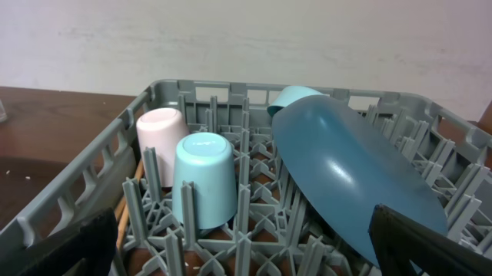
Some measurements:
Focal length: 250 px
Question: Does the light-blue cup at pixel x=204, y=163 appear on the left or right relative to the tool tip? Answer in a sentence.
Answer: To grasp the light-blue cup at pixel x=204, y=163, the jaws have to slide left.

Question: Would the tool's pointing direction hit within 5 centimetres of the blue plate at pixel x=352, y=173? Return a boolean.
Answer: False

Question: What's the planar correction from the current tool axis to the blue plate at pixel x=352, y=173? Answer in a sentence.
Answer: The sideways and vertical offset from the gripper's axis to the blue plate at pixel x=352, y=173 is 7.9 centimetres right and 2.9 centimetres down.

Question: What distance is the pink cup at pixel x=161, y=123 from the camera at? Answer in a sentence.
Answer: Along the camera's viewing axis, the pink cup at pixel x=161, y=123 is 29.4 centimetres out.

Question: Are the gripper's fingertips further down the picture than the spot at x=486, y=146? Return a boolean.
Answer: True.

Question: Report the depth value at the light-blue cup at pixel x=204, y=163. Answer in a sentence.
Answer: The distance from the camera to the light-blue cup at pixel x=204, y=163 comes out to 23.1 centimetres.

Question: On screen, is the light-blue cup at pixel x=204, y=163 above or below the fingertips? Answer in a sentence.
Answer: The light-blue cup at pixel x=204, y=163 appears above the fingertips in the picture.

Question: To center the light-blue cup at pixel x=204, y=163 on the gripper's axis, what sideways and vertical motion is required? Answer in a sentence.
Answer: To line the gripper up with the light-blue cup at pixel x=204, y=163 in its own frame, it should move 3.7 centimetres left and 4.8 centimetres down.

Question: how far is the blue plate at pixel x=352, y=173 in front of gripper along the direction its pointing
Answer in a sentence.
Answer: The remaining forward travel before the fingers are even with the blue plate at pixel x=352, y=173 is 8.4 centimetres.

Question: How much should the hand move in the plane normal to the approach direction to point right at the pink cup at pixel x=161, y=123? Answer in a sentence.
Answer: To center the pink cup at pixel x=161, y=123 on the tool axis, the gripper moves 9.8 centimetres left and 3.7 centimetres down.

